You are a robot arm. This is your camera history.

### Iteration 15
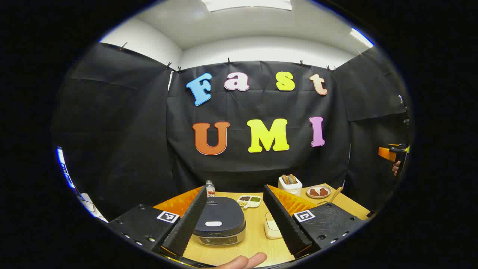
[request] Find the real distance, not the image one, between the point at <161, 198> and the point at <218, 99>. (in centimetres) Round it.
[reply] 114
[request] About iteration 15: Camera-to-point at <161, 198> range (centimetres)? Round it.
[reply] 74

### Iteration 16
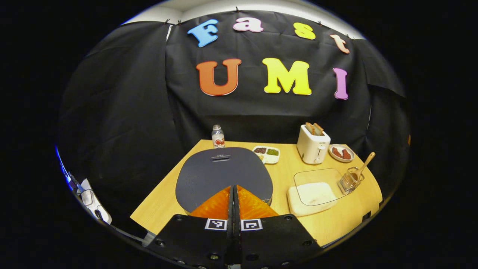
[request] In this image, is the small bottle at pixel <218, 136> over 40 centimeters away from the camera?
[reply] Yes
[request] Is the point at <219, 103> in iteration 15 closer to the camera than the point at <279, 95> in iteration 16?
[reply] No

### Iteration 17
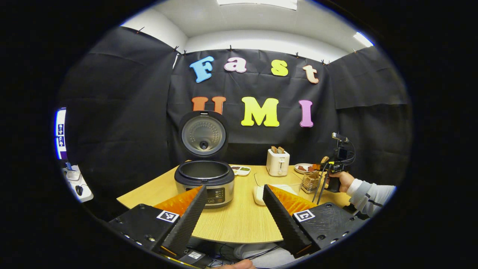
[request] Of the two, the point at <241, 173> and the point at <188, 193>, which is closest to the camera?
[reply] point at <188, 193>
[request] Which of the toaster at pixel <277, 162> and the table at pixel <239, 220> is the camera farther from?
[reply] toaster
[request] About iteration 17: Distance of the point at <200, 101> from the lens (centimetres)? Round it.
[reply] 102
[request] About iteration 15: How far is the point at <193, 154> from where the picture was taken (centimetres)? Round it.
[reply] 95
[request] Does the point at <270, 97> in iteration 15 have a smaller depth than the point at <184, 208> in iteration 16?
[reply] No
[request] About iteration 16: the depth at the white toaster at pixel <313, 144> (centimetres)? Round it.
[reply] 48
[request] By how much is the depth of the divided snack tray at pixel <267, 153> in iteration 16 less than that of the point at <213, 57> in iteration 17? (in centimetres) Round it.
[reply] 36
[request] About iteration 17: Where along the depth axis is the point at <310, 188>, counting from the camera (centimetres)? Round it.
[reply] 44
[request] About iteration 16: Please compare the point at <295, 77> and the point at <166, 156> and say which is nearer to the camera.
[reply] point at <295, 77>
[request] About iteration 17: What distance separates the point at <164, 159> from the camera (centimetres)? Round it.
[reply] 95
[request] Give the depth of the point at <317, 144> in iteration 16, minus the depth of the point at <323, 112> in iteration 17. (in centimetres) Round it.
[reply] -52
